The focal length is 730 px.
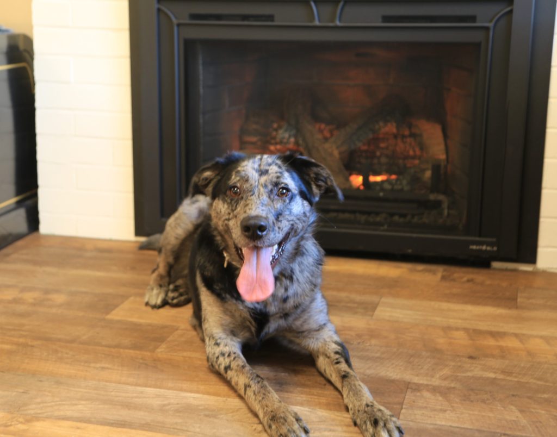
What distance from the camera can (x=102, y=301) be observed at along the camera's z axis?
2961mm

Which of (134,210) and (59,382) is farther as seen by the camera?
(134,210)

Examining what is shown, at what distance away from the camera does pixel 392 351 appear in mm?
2506

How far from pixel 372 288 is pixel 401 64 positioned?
105cm

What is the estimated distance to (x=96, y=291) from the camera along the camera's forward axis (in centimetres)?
308

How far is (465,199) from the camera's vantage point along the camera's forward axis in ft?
11.1

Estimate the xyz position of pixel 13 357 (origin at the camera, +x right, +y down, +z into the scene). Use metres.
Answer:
(-0.88, 0.46, 2.42)

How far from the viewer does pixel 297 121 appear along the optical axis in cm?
362

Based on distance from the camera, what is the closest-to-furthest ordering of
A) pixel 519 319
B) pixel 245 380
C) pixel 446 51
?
pixel 245 380 < pixel 519 319 < pixel 446 51

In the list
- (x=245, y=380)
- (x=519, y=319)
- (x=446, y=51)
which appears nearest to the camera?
(x=245, y=380)

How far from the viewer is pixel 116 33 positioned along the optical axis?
352 cm

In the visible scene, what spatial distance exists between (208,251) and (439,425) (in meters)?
0.97

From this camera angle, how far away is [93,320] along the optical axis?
2.77 metres

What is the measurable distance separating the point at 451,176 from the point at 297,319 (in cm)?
142

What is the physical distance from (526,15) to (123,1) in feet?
6.02

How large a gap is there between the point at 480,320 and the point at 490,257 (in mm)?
640

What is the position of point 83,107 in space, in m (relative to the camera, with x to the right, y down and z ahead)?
(-0.98, -0.56, 3.65)

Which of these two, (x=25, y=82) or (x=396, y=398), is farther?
(x=25, y=82)

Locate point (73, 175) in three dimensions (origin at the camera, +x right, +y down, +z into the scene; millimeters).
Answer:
(-1056, -223, 3752)

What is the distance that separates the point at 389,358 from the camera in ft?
8.04

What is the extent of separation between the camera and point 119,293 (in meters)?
3.06

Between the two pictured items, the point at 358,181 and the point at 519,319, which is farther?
the point at 358,181

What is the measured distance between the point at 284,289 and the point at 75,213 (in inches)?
71.1
